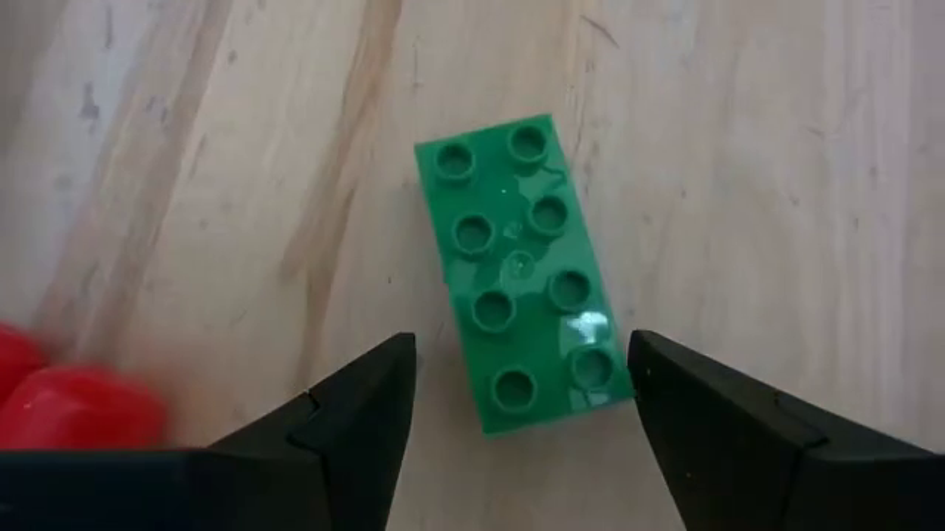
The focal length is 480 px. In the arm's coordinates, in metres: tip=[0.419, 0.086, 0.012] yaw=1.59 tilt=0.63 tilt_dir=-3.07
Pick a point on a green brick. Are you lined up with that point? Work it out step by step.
Green brick: at (547, 368)
Spot straight below the gripper: (521, 349)
Gap right in the image ≈ 0.004 m
Gap up in the image ≈ -0.005 m
Image right, in the arm's axes = (cos(yaw), sin(yaw)) = (cos(1.59), sin(1.59)) = (-0.019, 1.000)
Image up, in the arm's axes = (-sin(yaw), cos(yaw)) = (-1.000, -0.019)
Move = gap right × image right + gap up × image up = 0.004 × (-0.019, 1.000) + (-0.005) × (-1.000, -0.019) = (0.005, 0.004) m
Target = tip + move = (0.419, 0.086) + (0.005, 0.004) = (0.424, 0.090) m
Distance to move = √(0.005² + 0.004²) = 0.006 m
Lined up (within 0.02 m)? 0.006 < 0.02, so yes
